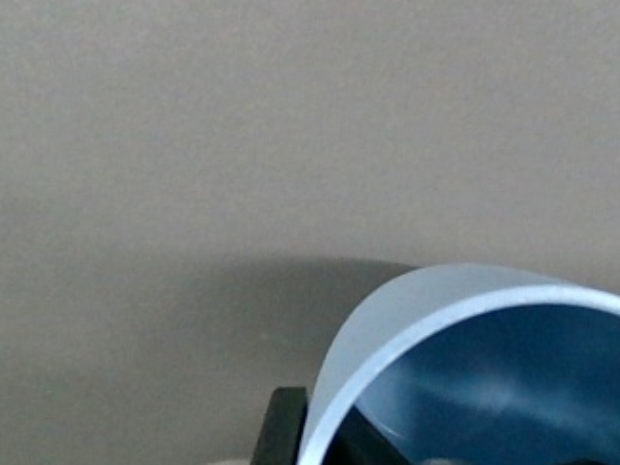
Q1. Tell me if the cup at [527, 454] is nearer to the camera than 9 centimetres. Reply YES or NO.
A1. NO

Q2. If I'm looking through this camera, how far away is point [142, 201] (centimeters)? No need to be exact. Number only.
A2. 21

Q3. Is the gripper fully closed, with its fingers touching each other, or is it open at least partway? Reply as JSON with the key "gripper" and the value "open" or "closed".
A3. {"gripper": "open"}

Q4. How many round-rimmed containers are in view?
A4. Just one

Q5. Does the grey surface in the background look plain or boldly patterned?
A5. Plain, with no bold pattern

